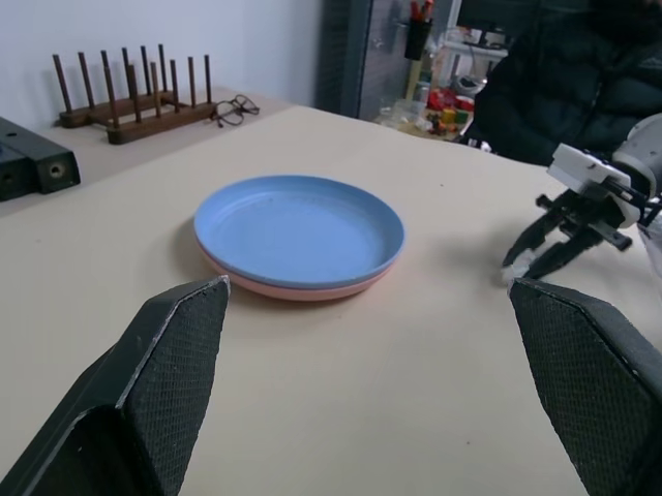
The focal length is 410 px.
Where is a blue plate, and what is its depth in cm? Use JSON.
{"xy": [286, 231], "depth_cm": 39.8}
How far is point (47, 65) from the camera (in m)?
0.560
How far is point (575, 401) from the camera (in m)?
0.075
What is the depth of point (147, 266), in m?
0.338
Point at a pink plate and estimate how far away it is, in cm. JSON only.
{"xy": [281, 293], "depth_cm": 30.4}
